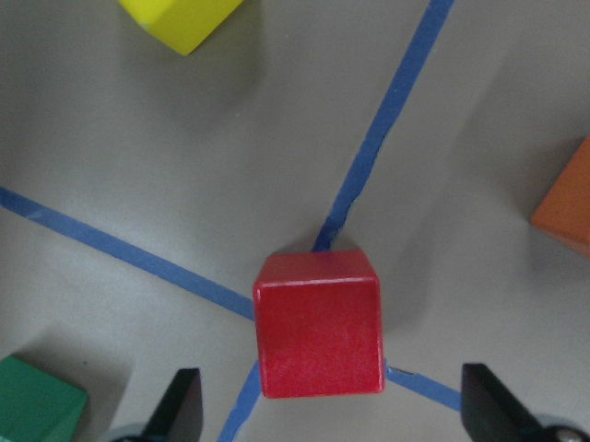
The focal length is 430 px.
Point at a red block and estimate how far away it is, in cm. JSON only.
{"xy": [316, 299], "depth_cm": 16.4}
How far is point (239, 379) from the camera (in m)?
0.225
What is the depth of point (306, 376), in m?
0.168
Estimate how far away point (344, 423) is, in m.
0.225
